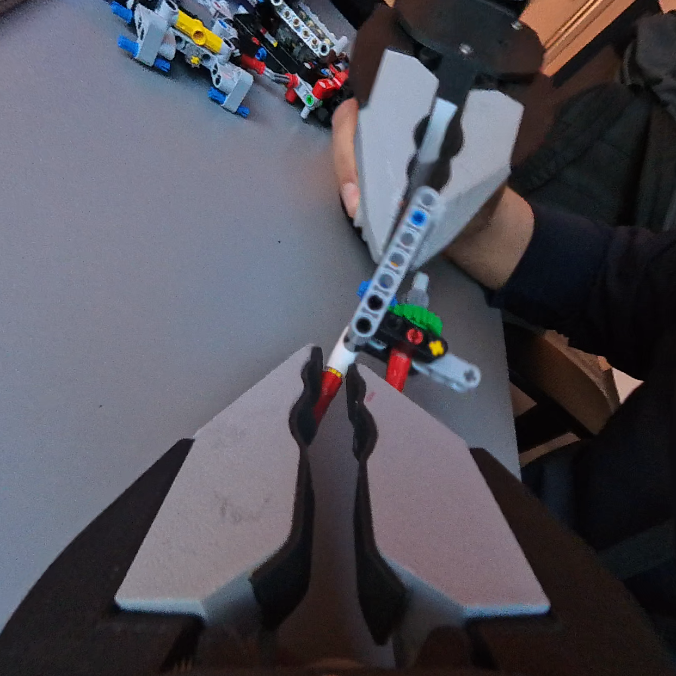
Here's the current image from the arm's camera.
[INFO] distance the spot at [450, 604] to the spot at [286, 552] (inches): 1.0
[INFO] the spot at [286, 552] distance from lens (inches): 2.6
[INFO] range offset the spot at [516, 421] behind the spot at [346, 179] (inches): 11.5
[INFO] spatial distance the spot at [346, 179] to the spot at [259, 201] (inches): 2.1
